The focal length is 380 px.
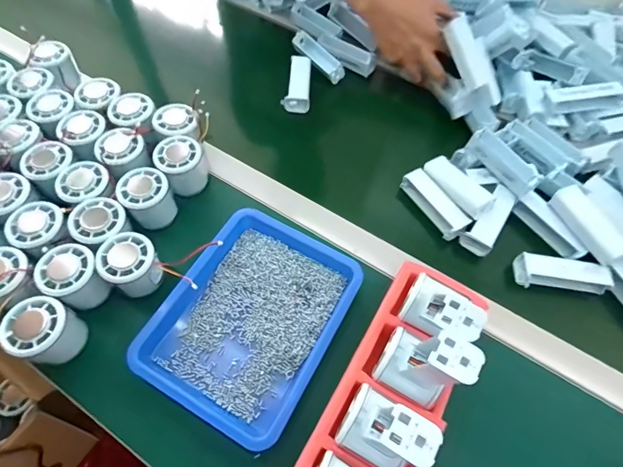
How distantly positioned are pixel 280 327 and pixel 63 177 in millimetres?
307

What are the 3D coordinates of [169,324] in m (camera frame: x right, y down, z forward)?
(-0.152, 0.098, 0.409)

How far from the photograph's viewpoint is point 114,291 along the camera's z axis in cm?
43.4

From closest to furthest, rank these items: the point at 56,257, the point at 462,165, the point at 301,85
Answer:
the point at 56,257 → the point at 462,165 → the point at 301,85

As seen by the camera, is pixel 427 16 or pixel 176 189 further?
pixel 427 16

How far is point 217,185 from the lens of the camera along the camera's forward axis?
521 mm

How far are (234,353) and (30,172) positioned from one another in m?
0.320

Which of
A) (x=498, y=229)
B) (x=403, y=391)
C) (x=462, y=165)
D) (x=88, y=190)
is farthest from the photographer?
(x=462, y=165)

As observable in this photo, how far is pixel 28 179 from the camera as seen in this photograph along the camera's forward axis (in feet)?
1.458

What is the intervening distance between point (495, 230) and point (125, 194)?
0.450m

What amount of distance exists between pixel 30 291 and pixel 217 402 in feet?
0.732

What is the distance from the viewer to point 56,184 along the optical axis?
440mm

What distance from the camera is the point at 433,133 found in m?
0.679

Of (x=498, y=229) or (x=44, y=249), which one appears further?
(x=498, y=229)

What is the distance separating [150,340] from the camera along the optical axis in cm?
39.6

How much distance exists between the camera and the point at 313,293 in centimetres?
43.7

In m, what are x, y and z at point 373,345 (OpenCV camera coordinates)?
(0.063, 0.112, 0.382)

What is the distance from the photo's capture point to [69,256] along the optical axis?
0.396 m

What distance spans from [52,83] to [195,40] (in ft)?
2.271

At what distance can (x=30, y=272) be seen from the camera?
0.394 meters

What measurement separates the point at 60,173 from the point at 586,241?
0.635 m

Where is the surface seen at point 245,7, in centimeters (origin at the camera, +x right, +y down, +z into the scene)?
(-12.8, -43.7, 73.8)

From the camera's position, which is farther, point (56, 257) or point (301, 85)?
point (301, 85)
